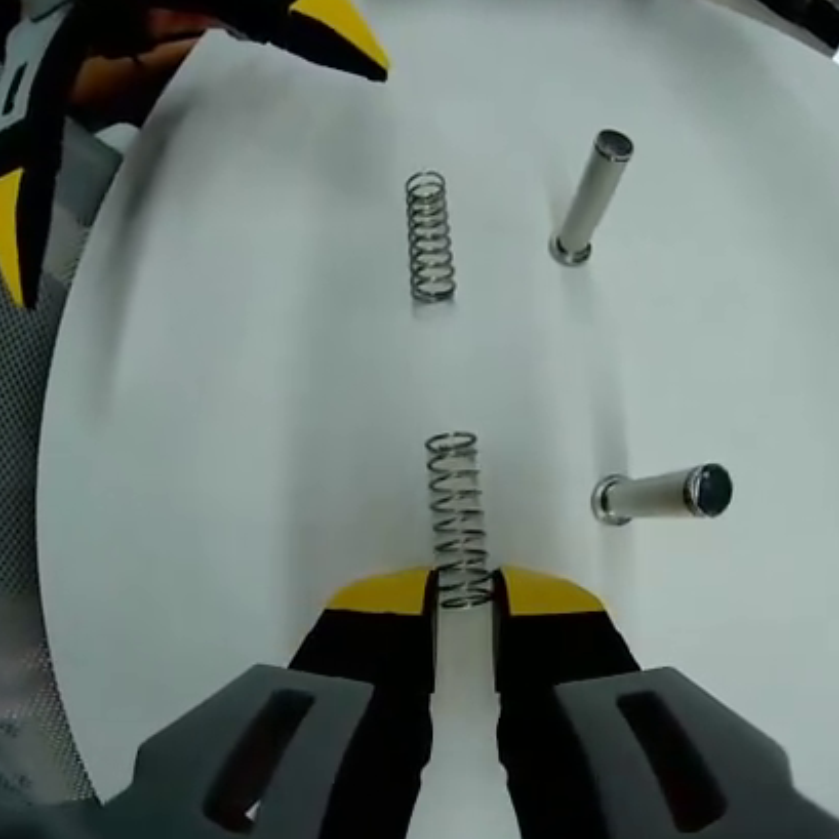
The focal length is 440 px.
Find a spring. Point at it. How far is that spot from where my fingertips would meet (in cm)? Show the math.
Where the fingertips would meet: pixel (464, 579), depth ≈ 12.5 cm
Spring: pixel (454, 452), depth ≈ 13.4 cm
Forward = object depth − fingertip depth = 13.4 − 12.5 = 0.9 cm
Right of the fingertips ≈ -0.3 cm
Down from the fingertips ≈ -3.9 cm
Total distance = √(forward² + right² + down²) = √(0.9² + (-0.3)² + (-3.9)²) = 4.0 cm
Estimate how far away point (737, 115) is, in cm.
20.1
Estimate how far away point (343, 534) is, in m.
0.126
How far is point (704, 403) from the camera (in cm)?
14.1
